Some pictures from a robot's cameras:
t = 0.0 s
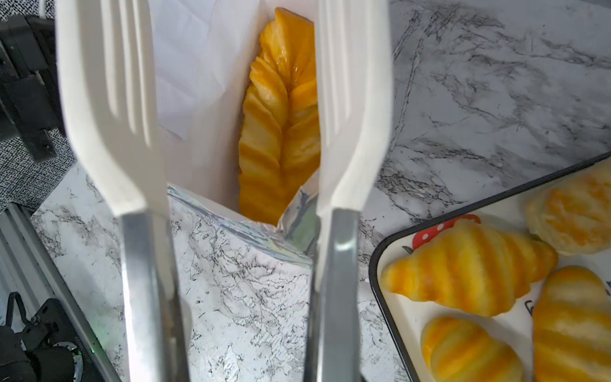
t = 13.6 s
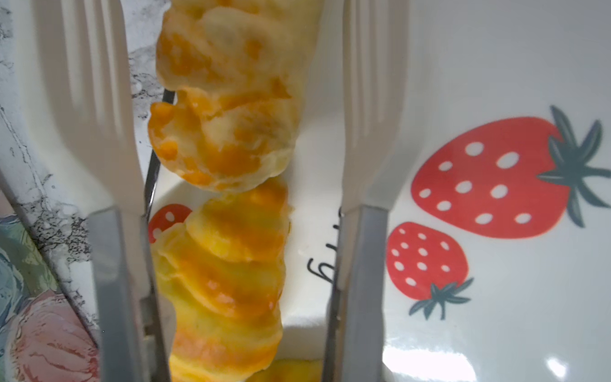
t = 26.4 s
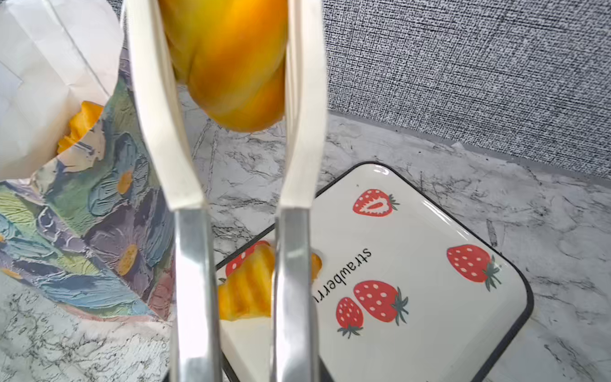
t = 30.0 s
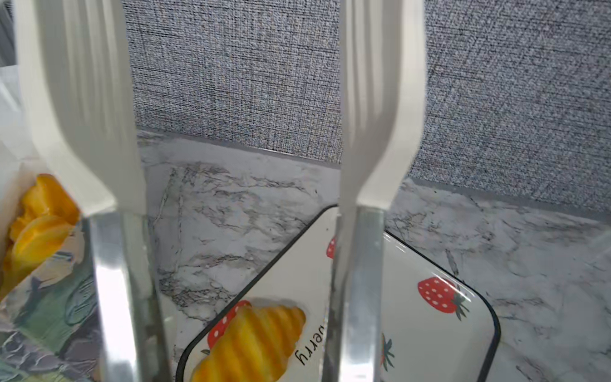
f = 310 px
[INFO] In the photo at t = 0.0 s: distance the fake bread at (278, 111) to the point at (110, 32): 234 millimeters
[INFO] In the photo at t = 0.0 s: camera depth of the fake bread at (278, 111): 289 millimeters
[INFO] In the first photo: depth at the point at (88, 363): 369 millimeters
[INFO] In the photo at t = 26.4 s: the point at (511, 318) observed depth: 409 millimeters
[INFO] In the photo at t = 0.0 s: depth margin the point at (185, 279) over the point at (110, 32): 330 millimeters
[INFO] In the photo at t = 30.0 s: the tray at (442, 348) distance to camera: 421 millimeters
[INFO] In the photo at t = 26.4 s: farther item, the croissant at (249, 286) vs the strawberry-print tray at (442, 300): The strawberry-print tray
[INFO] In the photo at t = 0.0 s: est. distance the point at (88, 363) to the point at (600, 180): 590 millimeters
